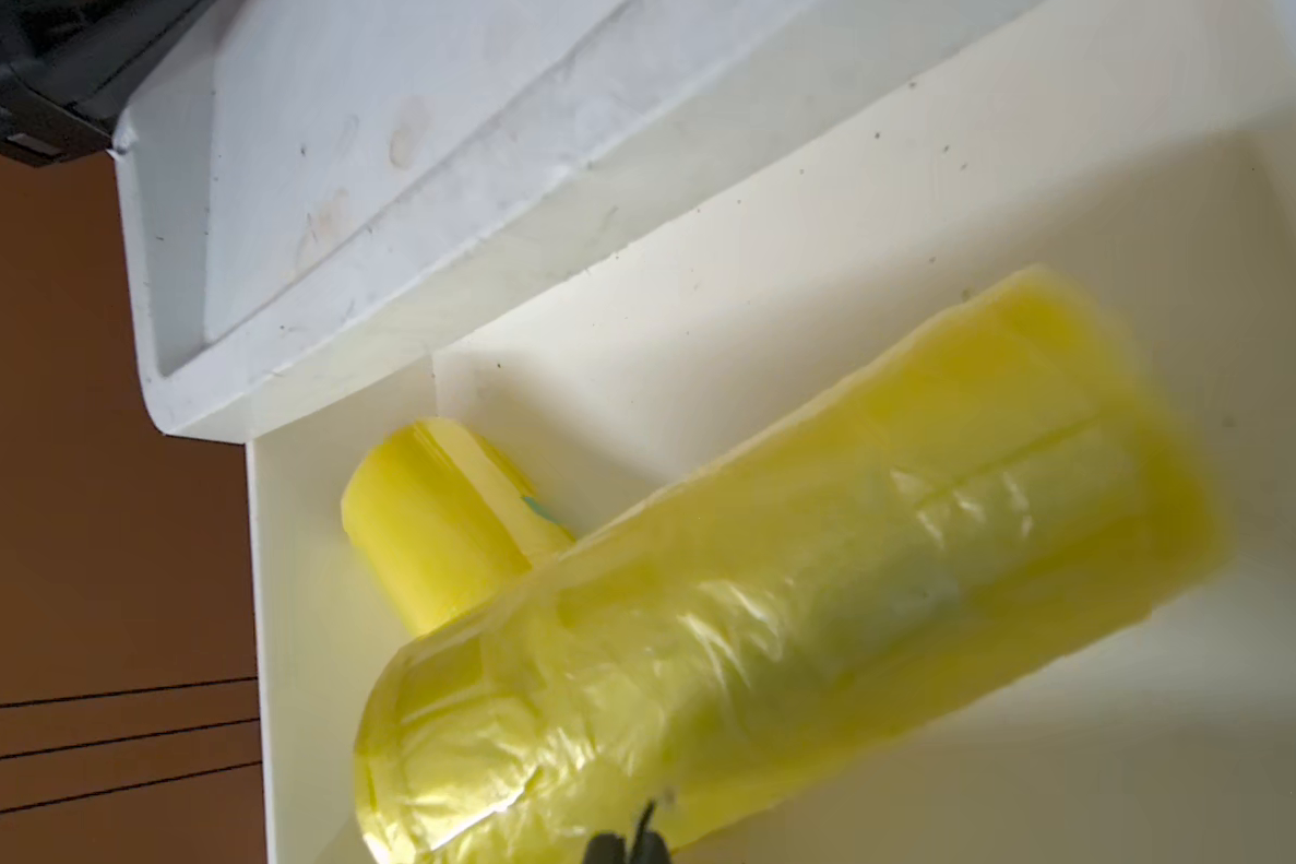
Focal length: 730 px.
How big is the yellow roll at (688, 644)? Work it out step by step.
True span ≈ 13.4 cm
Edge pixels: (357, 813), (1162, 404)
Span in the image = √((1162 - 357)² + (813 - 404)²) = 903 px
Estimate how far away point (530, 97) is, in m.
0.101
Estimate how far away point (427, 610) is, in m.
0.195
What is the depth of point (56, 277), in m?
0.526
